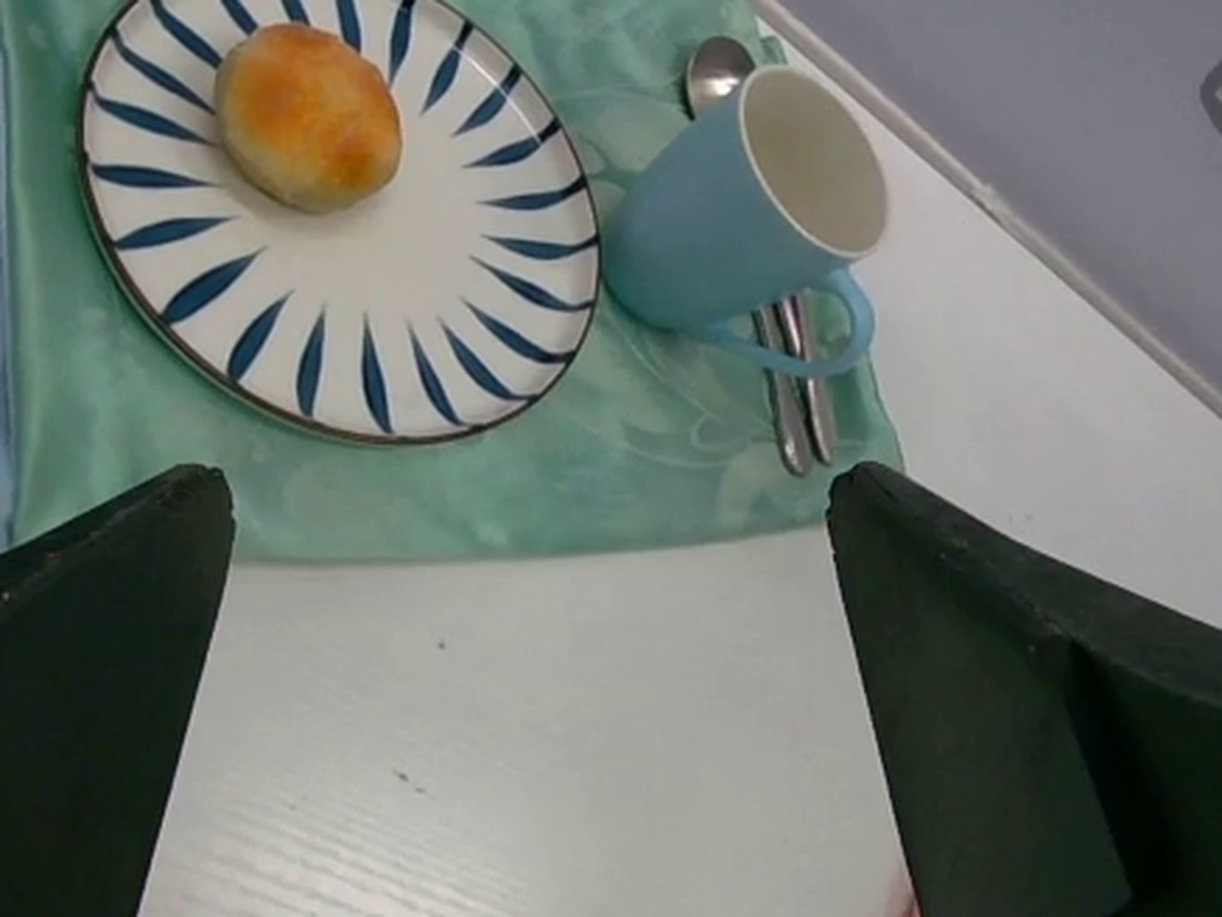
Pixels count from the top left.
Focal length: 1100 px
answer left or right: which way must the plate near (412, 297) move to be horizontally centred in the image? -> right
Is the plate near (412, 297) too wide to fit in a gripper that opens to 0.4 m? -> No.
